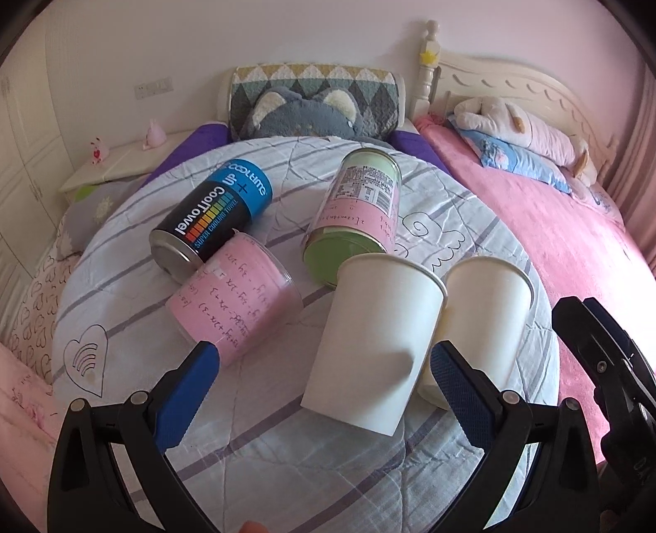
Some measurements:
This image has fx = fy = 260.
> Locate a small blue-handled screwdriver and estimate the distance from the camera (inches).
There isn't a small blue-handled screwdriver in this view.
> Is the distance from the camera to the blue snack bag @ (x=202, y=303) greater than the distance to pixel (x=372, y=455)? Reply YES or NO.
I can't spot any blue snack bag.
> Answer this for the image: pixel (x=183, y=352) closer to the camera than the pink cup? Reply YES or NO.
NO
> Can you tell how far the grey plush cushion @ (x=304, y=112) is from the camera? Measure in inches.
roughly 29.6 in
> How much distance separates the camera from pixel (x=386, y=222)? Measure in inches.
roughly 7.0 in
> Give the pixel coordinates of the striped cloth.
(x=254, y=461)
